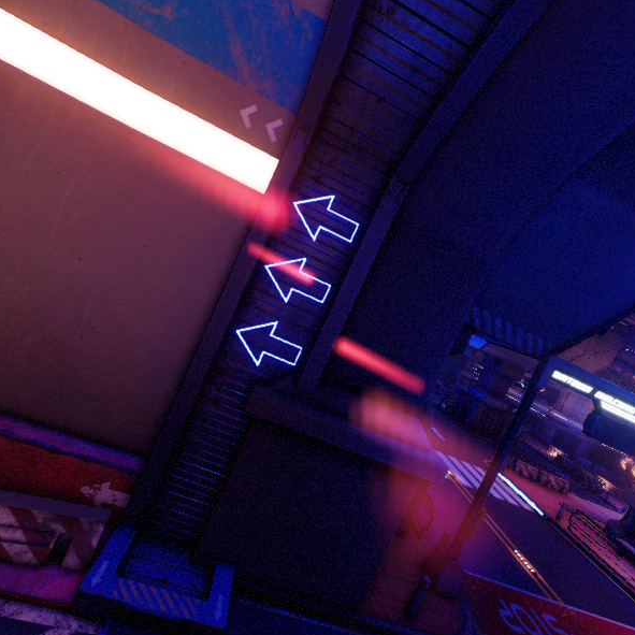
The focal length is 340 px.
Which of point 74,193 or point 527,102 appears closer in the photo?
point 527,102

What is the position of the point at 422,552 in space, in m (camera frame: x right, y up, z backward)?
(3.35, -7.44, -11.06)

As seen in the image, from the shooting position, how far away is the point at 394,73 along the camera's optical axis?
219 inches

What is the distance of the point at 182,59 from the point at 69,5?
6.20 feet

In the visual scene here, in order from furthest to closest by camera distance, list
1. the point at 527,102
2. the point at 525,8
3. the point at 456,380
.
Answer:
the point at 456,380 > the point at 527,102 > the point at 525,8

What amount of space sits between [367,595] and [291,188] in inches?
378

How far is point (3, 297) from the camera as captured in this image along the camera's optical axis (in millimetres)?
6832

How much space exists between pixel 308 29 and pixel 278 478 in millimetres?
8329

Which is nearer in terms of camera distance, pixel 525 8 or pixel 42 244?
pixel 525 8

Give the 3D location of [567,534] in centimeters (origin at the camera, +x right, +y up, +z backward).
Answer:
(1317, -1137, -1816)

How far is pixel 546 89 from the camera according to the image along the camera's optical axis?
5369mm

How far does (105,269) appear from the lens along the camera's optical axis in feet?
23.3

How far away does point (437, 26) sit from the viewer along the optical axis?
15.9 feet

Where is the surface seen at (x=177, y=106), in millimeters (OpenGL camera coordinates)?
(-2859, 4330, -6983)

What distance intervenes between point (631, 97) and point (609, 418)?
864cm

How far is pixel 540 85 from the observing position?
17.5 feet

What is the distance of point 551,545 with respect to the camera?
16354 millimetres

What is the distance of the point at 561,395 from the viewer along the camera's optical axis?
151 feet

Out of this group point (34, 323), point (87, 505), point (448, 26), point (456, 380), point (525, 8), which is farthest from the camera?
point (456, 380)

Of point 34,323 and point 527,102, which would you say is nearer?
point 527,102

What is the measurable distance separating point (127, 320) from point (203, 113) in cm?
447

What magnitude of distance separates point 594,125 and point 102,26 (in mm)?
8614

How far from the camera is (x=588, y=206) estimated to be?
758 cm
